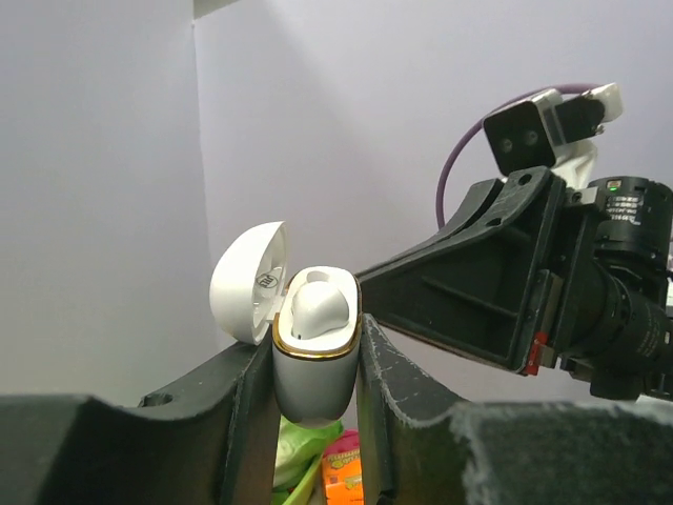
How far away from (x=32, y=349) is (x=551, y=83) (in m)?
0.901

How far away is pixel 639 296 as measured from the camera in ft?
0.813

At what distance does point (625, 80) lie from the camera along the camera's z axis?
0.592m

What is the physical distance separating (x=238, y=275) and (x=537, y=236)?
0.154 meters

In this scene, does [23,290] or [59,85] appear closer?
[23,290]

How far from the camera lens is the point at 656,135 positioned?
1.917ft

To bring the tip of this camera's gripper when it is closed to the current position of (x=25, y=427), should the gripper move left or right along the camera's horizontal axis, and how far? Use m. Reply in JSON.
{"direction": "left", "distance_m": 0.016}

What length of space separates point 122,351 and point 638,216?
0.806m

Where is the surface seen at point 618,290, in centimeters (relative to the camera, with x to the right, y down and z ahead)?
(15.6, 2.0, 23.0)

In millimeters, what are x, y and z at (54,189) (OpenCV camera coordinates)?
(-466, -106, 654)

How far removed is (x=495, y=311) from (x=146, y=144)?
814 millimetres

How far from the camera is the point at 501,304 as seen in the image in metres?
0.197

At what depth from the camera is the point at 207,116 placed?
0.918 m

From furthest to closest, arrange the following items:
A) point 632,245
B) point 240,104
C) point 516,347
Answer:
point 240,104 > point 632,245 > point 516,347

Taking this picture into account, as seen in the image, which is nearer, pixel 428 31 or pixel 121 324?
pixel 428 31

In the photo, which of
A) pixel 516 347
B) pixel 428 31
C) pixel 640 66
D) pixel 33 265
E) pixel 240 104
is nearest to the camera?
pixel 516 347

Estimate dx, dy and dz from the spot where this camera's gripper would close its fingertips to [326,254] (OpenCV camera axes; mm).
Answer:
(-26, -28, 687)

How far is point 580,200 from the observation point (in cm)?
19.7

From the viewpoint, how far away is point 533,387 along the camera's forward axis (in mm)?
698

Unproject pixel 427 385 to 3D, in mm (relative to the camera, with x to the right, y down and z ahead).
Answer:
(17, 26, 83)

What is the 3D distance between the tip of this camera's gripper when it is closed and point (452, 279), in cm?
7.4

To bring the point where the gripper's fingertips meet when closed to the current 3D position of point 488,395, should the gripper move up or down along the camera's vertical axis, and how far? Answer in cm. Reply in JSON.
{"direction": "down", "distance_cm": 22.4}

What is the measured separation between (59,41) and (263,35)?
360 mm

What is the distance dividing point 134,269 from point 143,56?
16.71 inches

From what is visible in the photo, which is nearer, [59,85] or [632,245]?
[632,245]

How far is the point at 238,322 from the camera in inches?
3.88

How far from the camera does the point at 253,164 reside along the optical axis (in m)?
0.884
